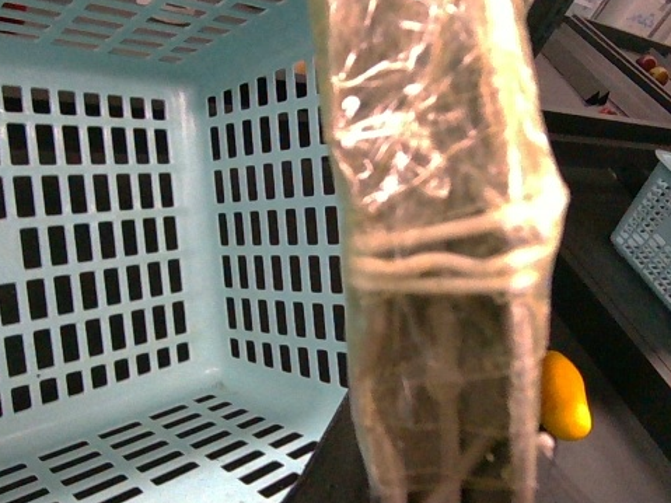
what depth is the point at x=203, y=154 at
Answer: Around 347 millimeters.
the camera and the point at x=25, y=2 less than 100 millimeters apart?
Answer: Nope.
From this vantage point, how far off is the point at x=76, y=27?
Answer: Around 269 millimeters.
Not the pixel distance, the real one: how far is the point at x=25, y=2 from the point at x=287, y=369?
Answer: Around 222 millimeters.
